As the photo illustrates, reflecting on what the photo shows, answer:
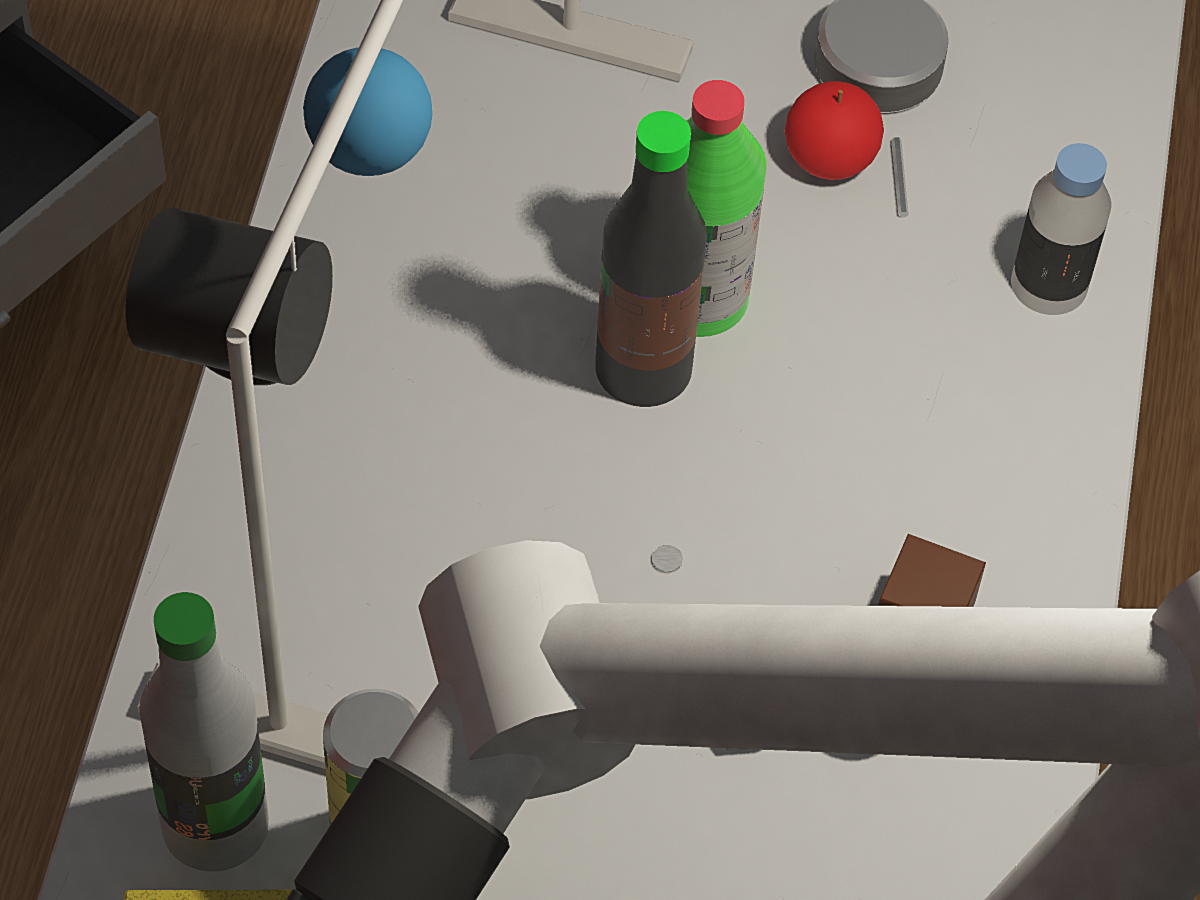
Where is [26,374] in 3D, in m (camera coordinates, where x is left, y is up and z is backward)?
(0.548, 0.072, -2.990)

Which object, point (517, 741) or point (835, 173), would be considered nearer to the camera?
point (517, 741)

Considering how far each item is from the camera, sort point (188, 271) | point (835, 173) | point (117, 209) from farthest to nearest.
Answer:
point (117, 209) > point (835, 173) > point (188, 271)

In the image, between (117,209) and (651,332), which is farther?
(117,209)

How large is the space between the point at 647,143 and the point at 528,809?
379mm

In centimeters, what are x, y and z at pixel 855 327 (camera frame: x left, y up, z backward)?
(-15.9, 7.6, -194.7)

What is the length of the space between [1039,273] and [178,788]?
63.5 cm

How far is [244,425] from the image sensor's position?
1503 millimetres

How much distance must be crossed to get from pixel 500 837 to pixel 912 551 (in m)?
0.461

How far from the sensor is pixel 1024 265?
1.936 metres

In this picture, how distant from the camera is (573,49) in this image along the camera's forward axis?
2052 millimetres

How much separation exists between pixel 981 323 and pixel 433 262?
0.345 metres

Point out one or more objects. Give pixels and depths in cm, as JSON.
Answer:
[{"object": "ball", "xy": [375, 114], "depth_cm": 154.9}, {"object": "bottle", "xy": [202, 742], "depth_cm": 161.0}]

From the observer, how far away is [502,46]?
6.755 ft

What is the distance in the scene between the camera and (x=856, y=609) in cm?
134.5

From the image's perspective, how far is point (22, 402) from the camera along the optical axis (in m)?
2.972

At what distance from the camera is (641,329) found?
6.038 feet

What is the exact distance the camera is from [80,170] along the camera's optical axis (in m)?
2.857
